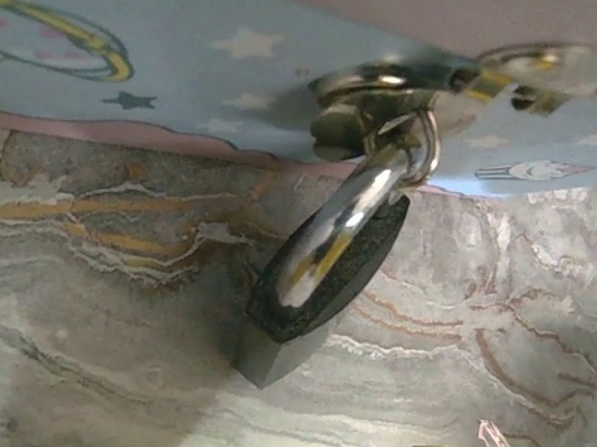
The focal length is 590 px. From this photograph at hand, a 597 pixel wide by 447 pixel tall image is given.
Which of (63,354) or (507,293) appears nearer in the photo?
(63,354)

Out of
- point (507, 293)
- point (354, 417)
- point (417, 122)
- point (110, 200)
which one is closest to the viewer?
point (417, 122)

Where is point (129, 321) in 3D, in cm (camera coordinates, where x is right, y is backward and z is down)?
(-2.8, -9.5, 1.6)

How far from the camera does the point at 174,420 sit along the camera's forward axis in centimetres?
9.9

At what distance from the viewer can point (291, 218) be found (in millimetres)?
118

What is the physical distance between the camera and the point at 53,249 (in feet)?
0.290

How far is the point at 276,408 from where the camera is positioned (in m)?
0.113

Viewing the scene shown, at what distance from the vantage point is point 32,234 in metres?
0.086

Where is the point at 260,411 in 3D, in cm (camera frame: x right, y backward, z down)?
(-0.7, -11.1, 3.6)

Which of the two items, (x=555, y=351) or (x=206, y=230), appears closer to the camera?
(x=206, y=230)

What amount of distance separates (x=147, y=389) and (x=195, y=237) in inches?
1.09

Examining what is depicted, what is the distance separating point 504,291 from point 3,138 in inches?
5.01

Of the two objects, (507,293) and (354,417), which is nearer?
(354,417)

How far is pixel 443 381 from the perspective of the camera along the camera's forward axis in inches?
5.61

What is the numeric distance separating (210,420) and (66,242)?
0.041 meters

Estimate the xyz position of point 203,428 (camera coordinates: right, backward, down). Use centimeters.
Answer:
(-1.7, -10.3, 3.7)

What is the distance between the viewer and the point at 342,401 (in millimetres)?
123

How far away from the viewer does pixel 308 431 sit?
0.117m

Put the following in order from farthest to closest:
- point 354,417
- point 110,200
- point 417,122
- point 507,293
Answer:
point 507,293 → point 354,417 → point 110,200 → point 417,122

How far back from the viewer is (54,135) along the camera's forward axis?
0.088 metres

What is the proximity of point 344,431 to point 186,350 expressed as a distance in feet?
0.137

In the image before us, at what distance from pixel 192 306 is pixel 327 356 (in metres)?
0.033

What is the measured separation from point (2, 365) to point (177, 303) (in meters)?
0.030
